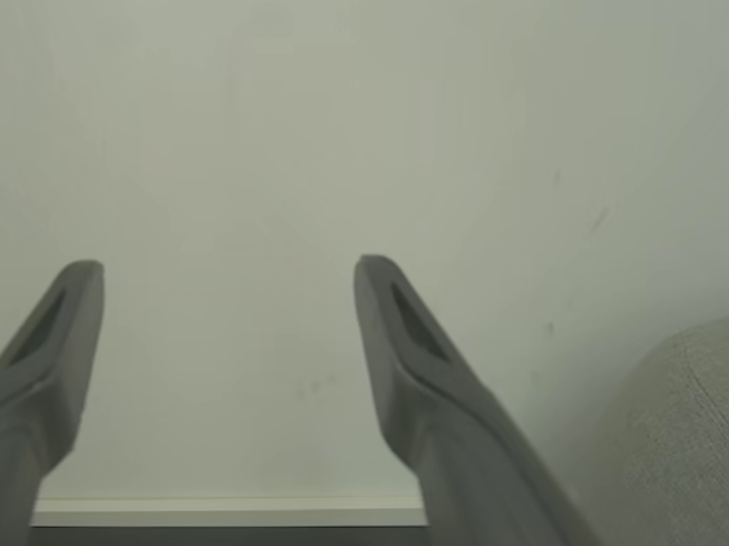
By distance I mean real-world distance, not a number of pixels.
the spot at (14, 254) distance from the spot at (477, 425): 20.0 inches
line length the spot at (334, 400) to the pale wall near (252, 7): 13.1 inches
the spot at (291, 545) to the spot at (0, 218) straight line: 16.6 inches
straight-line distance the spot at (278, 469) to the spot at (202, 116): 13.4 inches
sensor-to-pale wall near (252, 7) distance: 16.2 inches
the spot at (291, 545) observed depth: 25.8 inches
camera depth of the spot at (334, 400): 22.4 inches
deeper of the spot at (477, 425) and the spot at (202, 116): The spot at (202, 116)
